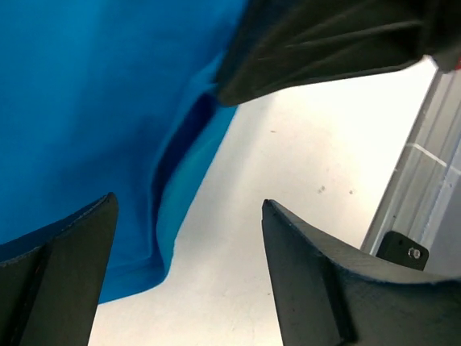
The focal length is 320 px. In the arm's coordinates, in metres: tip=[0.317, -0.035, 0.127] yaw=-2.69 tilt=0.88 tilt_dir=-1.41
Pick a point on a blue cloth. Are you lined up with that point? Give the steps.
Blue cloth: pixel (80, 73)
Where the gripper would land if lowered vertically: (149, 181)
Error right in the image ~ -0.053 m
Error up in the image ~ 0.085 m
Image right, in the arm's axes = (cos(yaw), sin(yaw)) = (cos(-2.69), sin(-2.69)) = (-0.900, -0.436)
Image up, in the arm's axes = (-sin(yaw), cos(yaw)) = (0.436, -0.900)
Move = error right * image right + error up * image up = -0.053 * (-0.900, -0.436) + 0.085 * (0.436, -0.900) = (0.085, -0.053) m
New position = tip + move = (0.317, -0.035) + (0.085, -0.053) = (0.402, -0.088) m
Distance to move = sqrt(0.085**2 + (-0.053)**2) = 0.100 m
Lined up (within 0.02 m)? 0.100 >= 0.02, so no
